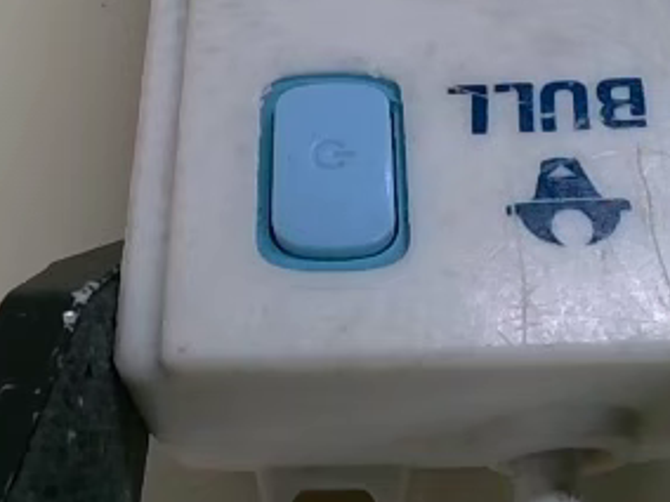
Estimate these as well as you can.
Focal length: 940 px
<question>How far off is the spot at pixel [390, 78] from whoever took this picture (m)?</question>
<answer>0.086</answer>
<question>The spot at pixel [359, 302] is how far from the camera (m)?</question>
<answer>0.076</answer>
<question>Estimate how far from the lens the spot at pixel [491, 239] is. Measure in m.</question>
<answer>0.078</answer>
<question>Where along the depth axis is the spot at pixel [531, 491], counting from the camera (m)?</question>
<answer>0.089</answer>
